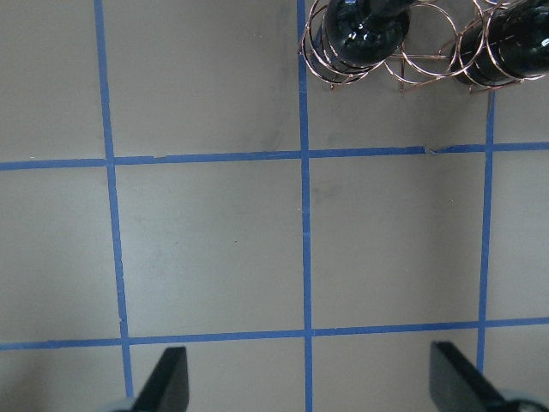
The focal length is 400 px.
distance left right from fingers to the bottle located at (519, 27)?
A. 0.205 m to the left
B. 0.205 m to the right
B.
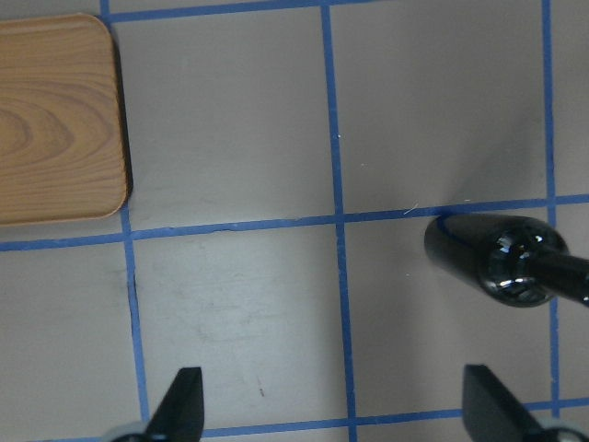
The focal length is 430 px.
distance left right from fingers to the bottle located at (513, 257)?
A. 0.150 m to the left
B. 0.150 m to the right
B.
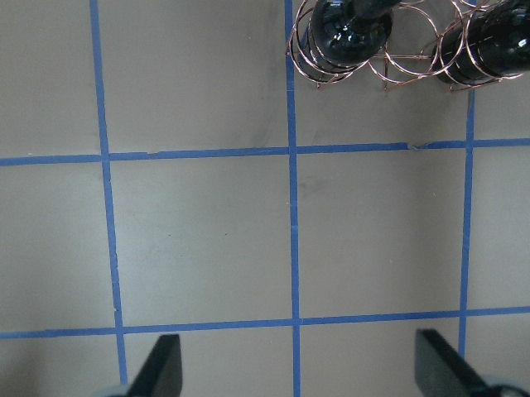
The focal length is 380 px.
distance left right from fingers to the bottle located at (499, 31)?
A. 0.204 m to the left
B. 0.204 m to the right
B.
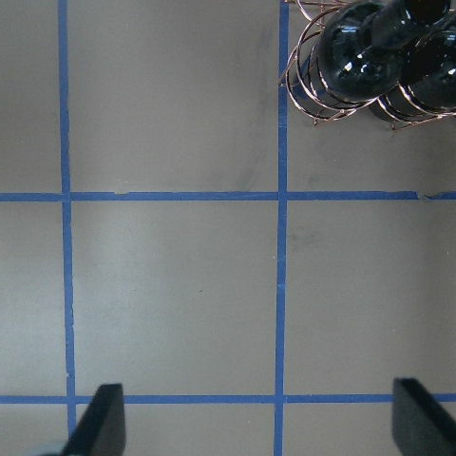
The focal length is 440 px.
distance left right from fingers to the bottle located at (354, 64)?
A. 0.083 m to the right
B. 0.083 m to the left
A.
